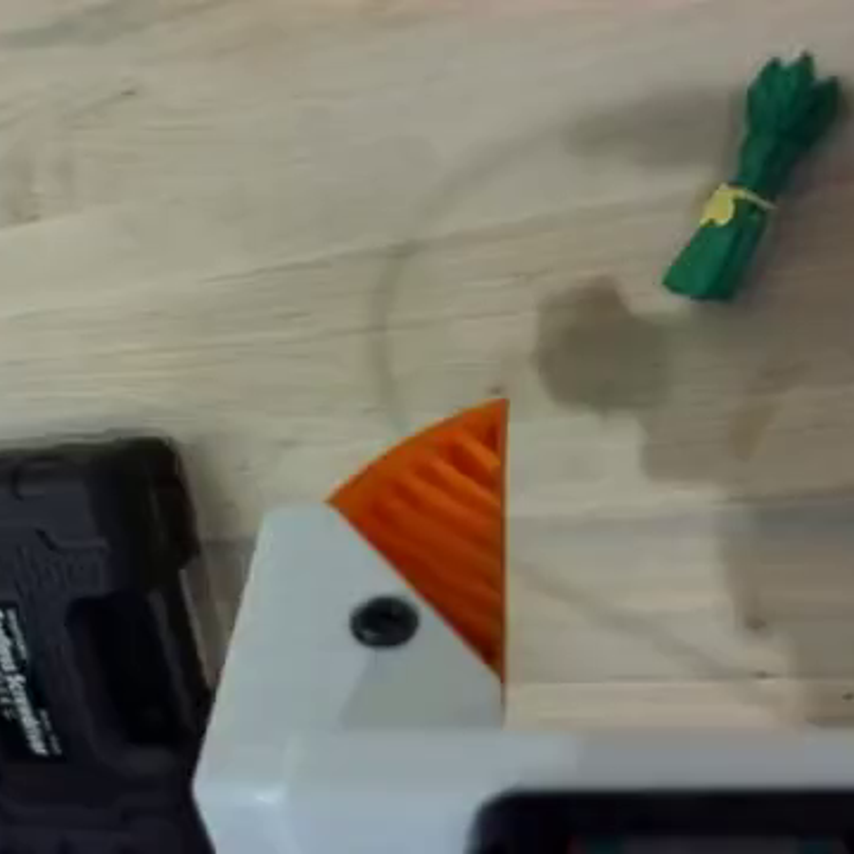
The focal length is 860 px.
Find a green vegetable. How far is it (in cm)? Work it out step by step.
Pixel: (793, 98)
Endpoints: (695, 297), (812, 63)
Size in pixels = sqrt((812 - 695)**2 + (297 - 63)**2) = 262 px
Actual size ~ 10.3 cm
Distance = focal length * actual size / size in pixels = 860 * 10.3 / 262 = 33.8 cm
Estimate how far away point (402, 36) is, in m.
0.412
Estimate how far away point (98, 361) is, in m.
0.478
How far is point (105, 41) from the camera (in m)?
0.452
